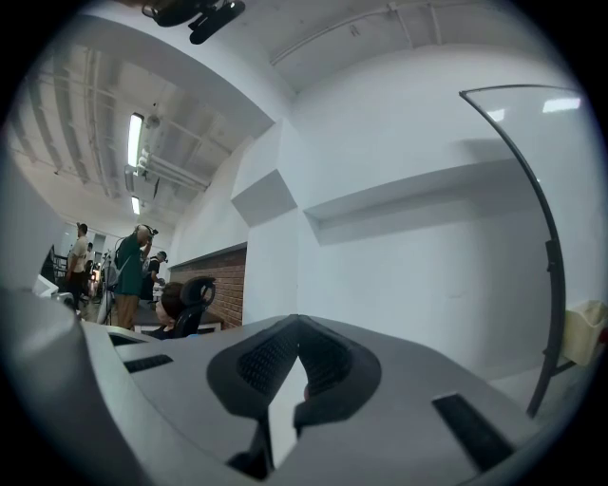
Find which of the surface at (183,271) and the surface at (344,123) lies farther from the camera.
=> The surface at (183,271).
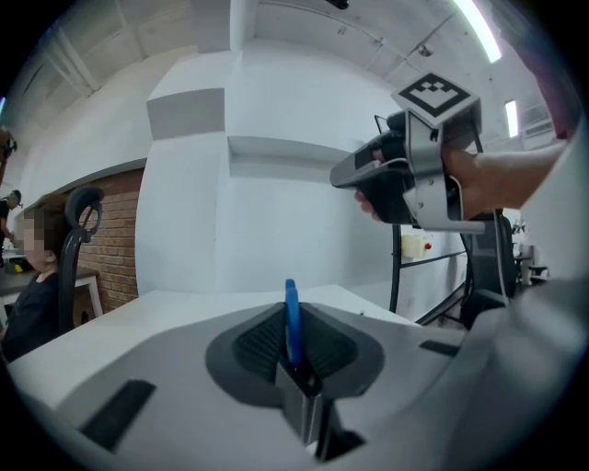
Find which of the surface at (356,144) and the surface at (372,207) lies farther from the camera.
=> The surface at (356,144).
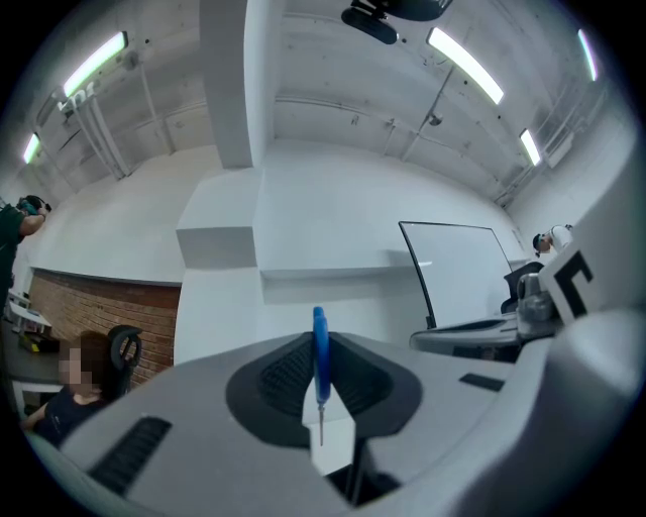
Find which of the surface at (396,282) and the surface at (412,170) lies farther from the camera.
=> The surface at (412,170).
